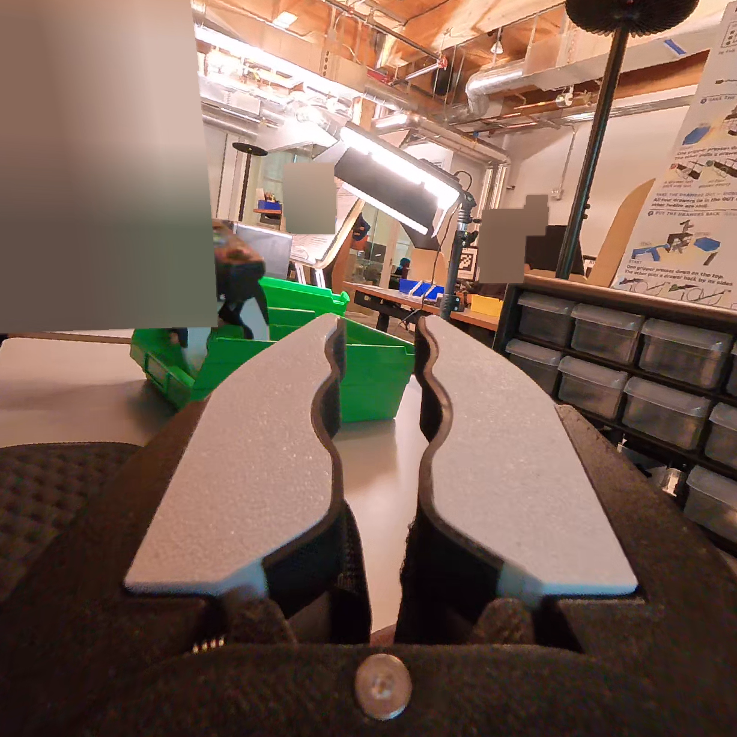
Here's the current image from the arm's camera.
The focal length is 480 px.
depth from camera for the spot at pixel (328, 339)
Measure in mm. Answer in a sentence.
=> From where the picture was taken, the spot at pixel (328, 339) is about 115 millimetres away.
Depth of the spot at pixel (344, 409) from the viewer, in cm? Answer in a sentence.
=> The estimated depth of the spot at pixel (344, 409) from the camera is 58.3 centimetres.
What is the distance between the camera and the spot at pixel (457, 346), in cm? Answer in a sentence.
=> Measured from the camera, the spot at pixel (457, 346) is 11.2 centimetres away.
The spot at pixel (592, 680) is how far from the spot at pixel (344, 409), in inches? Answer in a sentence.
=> The estimated distance from the spot at pixel (592, 680) to the spot at pixel (344, 409) is 21.0 inches.
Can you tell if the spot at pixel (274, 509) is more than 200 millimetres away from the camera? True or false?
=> False.
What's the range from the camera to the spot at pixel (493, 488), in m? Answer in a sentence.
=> The spot at pixel (493, 488) appears at a camera distance of 0.077 metres.
